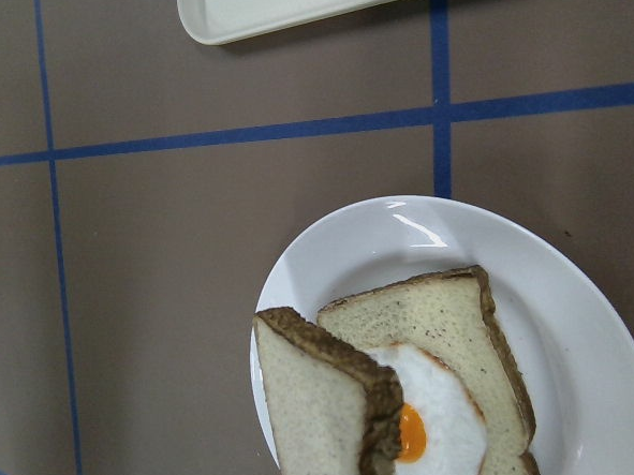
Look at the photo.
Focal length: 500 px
Comparing the spot at (621,127) with the spot at (54,364), the nearer to the camera is the spot at (621,127).
In the comparison between the spot at (624,275) and the spot at (122,177), the closer to the camera is the spot at (624,275).
The distance from the camera to the spot at (606,161) is 9.2 inches.
The scene depth at the spot at (444,298) is 9.9 inches.
The spot at (448,419) lies at roughly 10.0 inches from the camera.
From the spot at (444,298) to the spot at (54,364) it is 17.6 inches.
